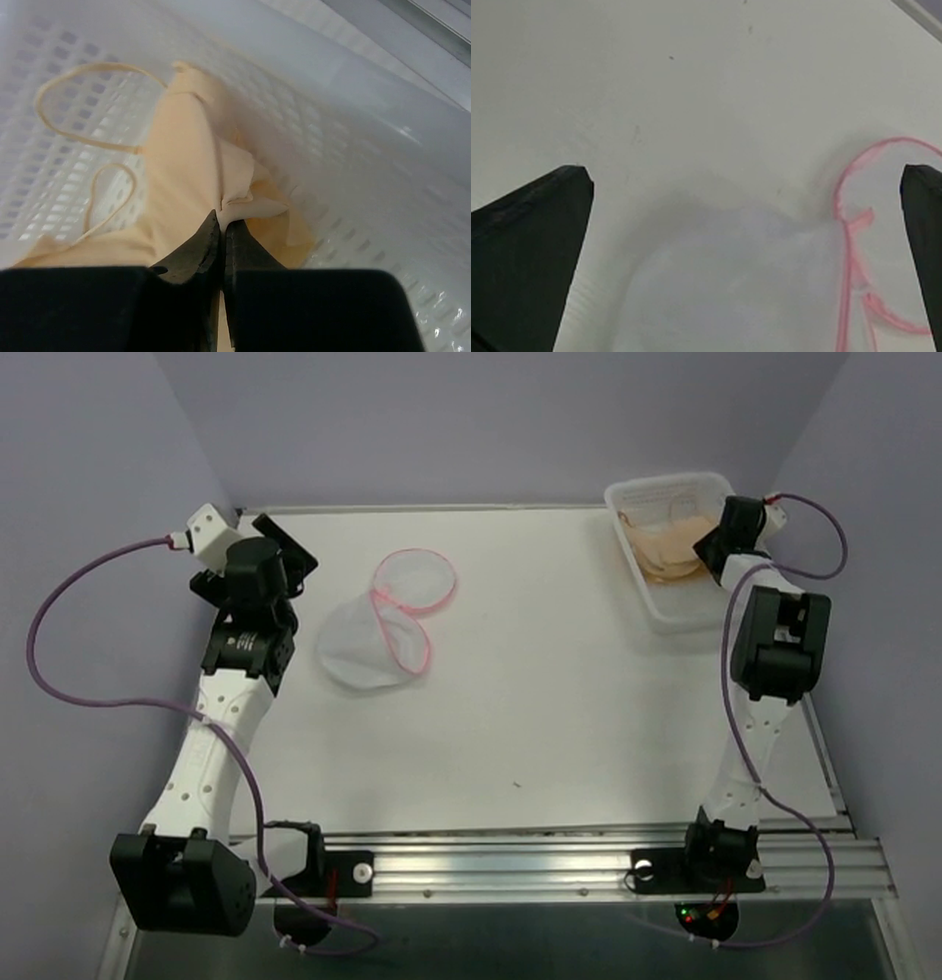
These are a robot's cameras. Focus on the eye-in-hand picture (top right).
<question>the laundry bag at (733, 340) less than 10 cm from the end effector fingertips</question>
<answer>Nope</answer>
